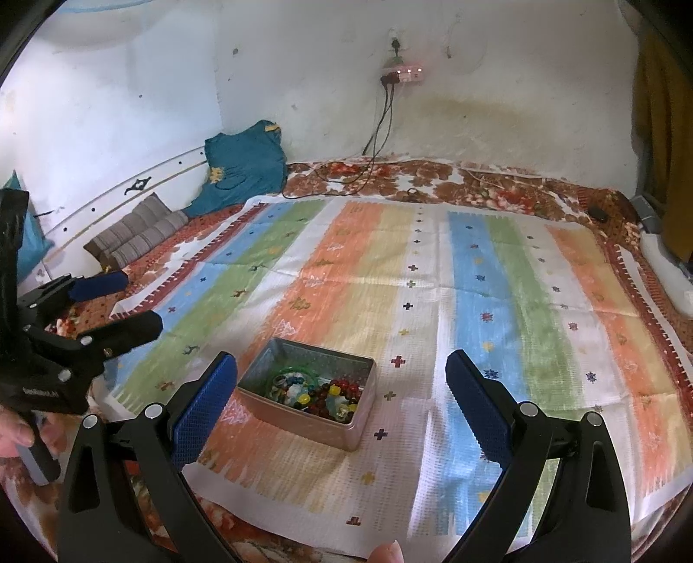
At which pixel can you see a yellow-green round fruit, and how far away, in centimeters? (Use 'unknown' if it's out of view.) unknown
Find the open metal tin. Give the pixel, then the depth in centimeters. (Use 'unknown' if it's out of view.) (342,431), 23 cm
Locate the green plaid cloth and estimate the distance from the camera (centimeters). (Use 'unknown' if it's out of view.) unknown
